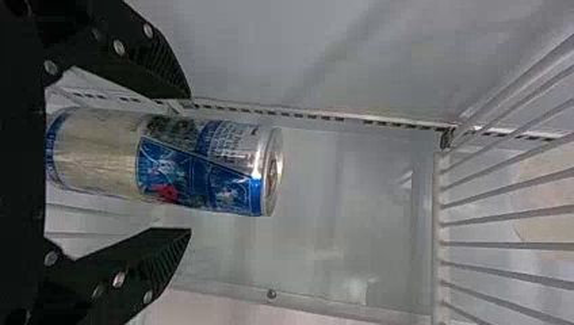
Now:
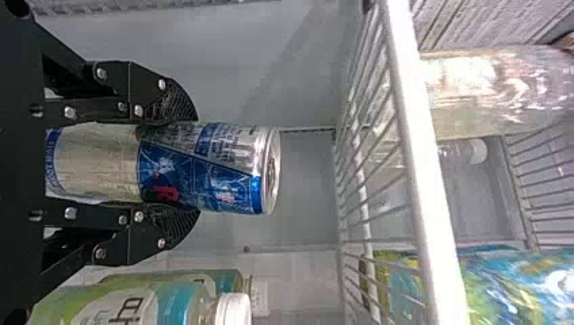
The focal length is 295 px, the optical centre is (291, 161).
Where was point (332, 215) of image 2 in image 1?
[419, 267]
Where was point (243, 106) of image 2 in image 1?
[316, 56]
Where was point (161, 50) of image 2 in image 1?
out of view
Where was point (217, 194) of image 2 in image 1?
moved
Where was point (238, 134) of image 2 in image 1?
moved
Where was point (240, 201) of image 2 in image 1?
moved
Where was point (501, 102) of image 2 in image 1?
out of view
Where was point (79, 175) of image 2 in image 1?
moved
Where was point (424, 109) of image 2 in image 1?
out of view
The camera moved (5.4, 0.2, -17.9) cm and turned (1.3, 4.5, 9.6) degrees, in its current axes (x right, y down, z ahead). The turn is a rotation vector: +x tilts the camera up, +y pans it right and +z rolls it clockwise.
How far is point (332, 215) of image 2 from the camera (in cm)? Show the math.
In image 1: (419, 267)
Lens distortion: small
With the camera's turn undone = (419, 267) rotated by (-1.3, -4.5, -9.6) degrees = (409, 251)
Shift in x = 409 - 332 = 77 px
Pixels from centre = 409 - 291 = 118 px
Depth = (focal length * move right - pixels from centre * move ahead) / shift = (295 * 5.4 - 118 * (-17.9)) / 77 = (1593 - (-2112.2)) / 77 = 3705.2 / 77 = 48.1 cm
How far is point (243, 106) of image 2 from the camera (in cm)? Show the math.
In image 1: (316, 56)
Lens distortion: small
With the camera's turn undone = (316, 56) rotated by (-1.3, -4.5, -9.6) degrees = (276, 63)
Shift in y = 63 - 106 = -43 px
Pixels from centre = 63 - 161 = -98 px
Depth = (focal length * move down - pixels from centre * move ahead) / shift = (295 * 0.2 - (-98) * (-17.9)) / (-43) = (59 - 1754.2) / (-43) = -1695.2 / (-43) = 39.4 cm
